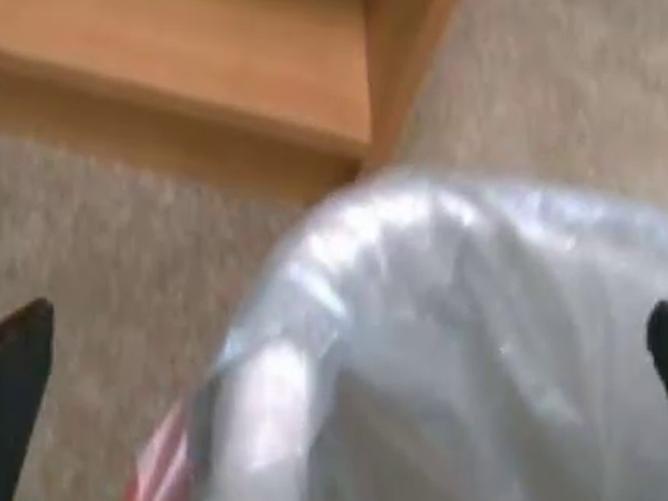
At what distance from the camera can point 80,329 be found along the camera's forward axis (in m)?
0.435

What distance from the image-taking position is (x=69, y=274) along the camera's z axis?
0.446 meters

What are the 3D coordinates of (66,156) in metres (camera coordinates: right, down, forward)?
(-0.171, -0.045, 0.478)

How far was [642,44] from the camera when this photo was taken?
711mm

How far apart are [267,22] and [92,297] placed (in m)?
0.173

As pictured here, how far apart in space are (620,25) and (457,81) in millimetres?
182

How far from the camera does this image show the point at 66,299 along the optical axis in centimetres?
43.8

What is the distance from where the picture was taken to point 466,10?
668 mm

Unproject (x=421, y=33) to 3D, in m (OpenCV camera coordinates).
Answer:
(0.046, -0.087, 0.419)

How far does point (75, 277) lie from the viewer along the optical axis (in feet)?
1.463

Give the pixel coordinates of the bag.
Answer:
(531, 498)

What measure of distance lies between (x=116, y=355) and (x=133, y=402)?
0.024 m

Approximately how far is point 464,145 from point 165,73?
25.7cm

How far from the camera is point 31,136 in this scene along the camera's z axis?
0.472 meters

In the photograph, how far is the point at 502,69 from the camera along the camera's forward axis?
25.76 inches
